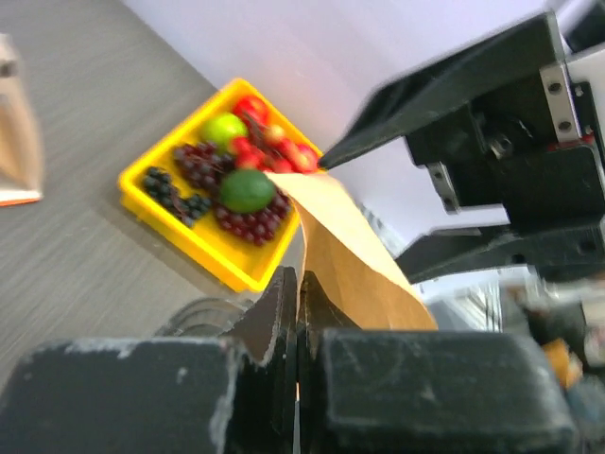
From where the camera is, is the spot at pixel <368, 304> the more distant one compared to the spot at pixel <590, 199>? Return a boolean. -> false
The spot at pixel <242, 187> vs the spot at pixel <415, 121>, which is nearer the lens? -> the spot at pixel <415, 121>
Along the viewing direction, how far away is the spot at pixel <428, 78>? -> about 7.8 inches
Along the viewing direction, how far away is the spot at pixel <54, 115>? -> about 20.5 inches
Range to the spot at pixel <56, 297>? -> about 16.8 inches
